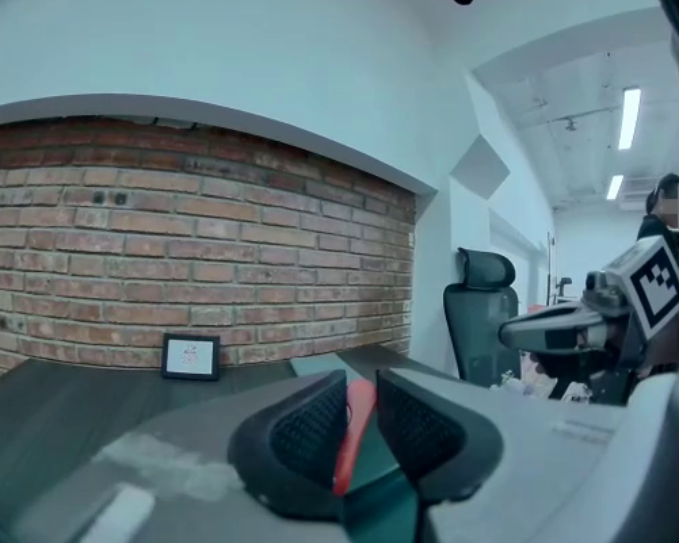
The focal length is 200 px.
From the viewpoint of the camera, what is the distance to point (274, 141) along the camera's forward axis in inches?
22.30

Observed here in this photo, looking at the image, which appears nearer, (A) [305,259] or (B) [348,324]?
(A) [305,259]

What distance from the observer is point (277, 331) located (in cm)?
58.9

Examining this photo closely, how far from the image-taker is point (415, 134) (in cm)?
71.3

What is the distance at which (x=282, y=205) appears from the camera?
0.59 meters

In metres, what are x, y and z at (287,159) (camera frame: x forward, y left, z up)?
(0.593, 0.167, 0.356)

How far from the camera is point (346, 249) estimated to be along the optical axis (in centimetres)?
71.0

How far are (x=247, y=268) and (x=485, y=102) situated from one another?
1.29 m

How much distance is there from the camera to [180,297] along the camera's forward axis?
17.96 inches

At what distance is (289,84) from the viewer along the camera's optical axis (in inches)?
17.48

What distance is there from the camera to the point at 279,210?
0.59 metres

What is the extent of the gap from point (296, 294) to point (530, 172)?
10.786ft

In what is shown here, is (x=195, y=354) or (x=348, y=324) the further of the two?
(x=348, y=324)

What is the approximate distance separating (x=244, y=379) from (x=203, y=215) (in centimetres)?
43.7

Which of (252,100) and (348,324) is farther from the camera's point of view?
(348,324)

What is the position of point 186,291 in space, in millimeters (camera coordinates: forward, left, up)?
(464, 395, -53)

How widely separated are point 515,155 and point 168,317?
2.92 metres

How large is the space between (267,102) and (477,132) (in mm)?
742

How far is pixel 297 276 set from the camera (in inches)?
24.51

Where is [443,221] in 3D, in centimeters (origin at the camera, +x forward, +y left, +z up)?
(75.2, -42.0, 20.3)

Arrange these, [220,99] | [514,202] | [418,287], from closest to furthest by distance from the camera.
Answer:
[220,99], [418,287], [514,202]

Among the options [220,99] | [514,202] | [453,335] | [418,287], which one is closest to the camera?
[220,99]

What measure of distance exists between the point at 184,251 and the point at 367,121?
67.7 centimetres
